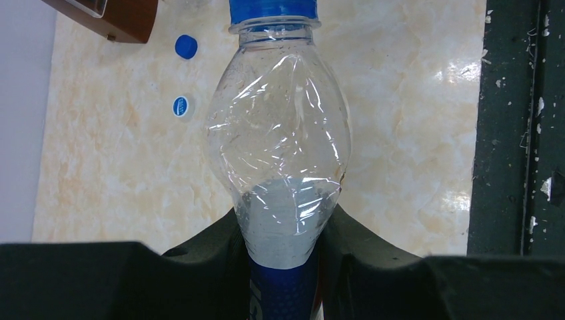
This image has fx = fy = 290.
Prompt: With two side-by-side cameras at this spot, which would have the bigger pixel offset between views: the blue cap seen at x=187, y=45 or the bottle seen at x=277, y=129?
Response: The bottle

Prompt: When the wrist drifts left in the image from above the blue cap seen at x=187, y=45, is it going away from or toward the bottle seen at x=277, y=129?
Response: Away from

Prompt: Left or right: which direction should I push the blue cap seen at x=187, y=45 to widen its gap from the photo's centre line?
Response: Left

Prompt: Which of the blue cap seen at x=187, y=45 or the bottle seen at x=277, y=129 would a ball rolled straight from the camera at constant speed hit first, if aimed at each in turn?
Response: The bottle

